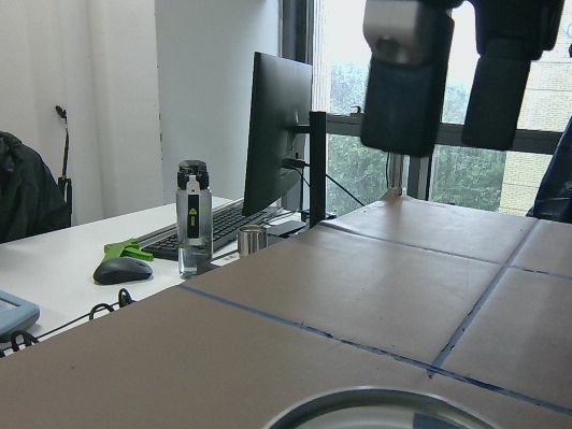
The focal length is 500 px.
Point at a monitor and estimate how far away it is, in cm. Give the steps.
Pixel: (282, 81)
Edges: (273, 201), (284, 58)
Size in pixels = sqrt((284 - 273)**2 + (201 - 58)**2) = 143 px
True size ~ 30.9 cm
Depth = focal length * true size / size in pixels = 500 * 30.9 / 143 = 108.0 cm
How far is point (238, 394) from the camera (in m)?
0.491
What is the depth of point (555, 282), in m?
0.824
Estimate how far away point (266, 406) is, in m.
0.473
